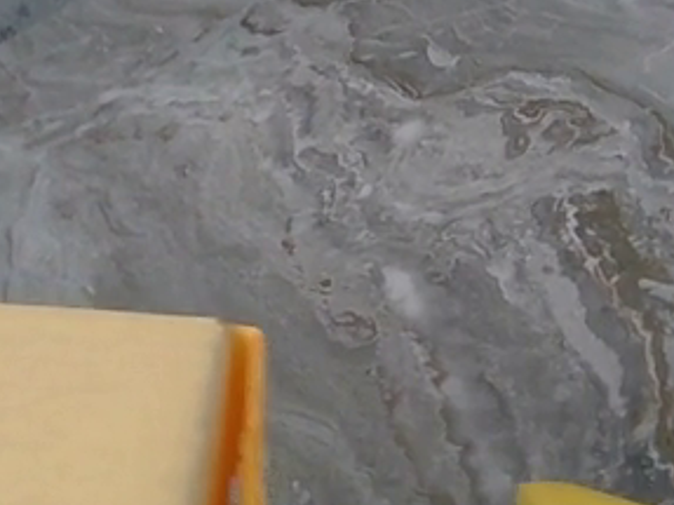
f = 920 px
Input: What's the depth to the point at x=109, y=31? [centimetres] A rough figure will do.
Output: 64
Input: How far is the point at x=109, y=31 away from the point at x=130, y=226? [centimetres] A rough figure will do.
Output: 24
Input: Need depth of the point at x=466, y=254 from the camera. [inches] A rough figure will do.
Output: 15
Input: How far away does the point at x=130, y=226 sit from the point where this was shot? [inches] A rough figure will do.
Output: 18
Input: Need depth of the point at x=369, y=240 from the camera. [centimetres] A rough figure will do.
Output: 40
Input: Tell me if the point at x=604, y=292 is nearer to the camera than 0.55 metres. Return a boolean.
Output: true
